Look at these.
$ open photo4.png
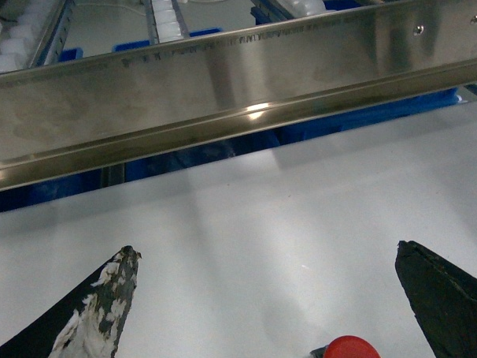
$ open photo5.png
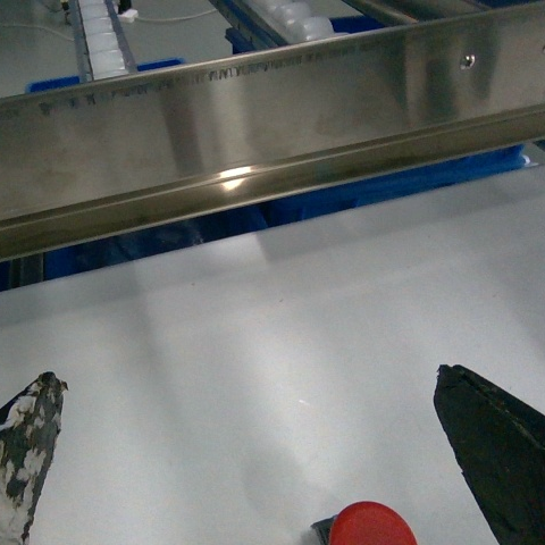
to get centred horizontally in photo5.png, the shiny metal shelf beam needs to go right.
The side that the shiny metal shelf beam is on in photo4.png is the left.
